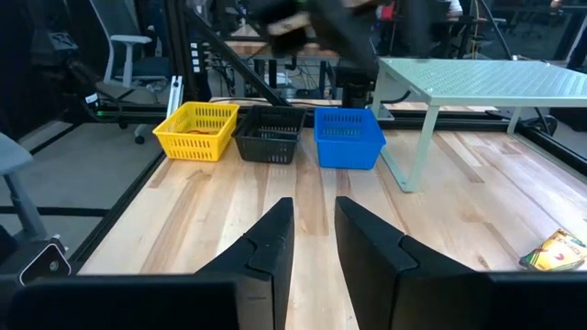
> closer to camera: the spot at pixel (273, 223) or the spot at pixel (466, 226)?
The spot at pixel (273, 223).
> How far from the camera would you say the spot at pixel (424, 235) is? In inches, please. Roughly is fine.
15 in.
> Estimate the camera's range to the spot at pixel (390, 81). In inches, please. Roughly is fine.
23 in.
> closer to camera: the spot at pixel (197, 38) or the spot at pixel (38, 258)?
The spot at pixel (38, 258).
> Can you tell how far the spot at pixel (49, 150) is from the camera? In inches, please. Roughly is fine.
89 in.
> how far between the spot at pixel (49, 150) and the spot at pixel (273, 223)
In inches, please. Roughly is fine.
112 in.
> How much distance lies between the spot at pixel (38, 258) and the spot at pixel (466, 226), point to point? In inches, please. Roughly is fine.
19 in.
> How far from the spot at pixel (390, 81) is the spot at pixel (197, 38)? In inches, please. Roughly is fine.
15 in.
